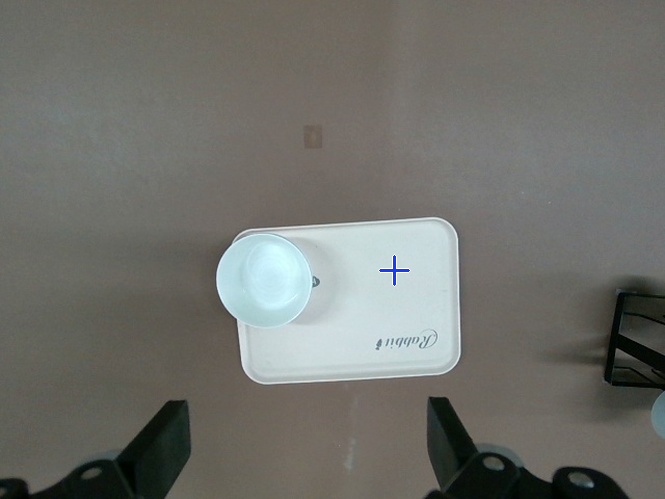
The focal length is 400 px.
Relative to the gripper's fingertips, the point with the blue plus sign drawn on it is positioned 89 mm to the right, 5 mm up and 388 mm forward.
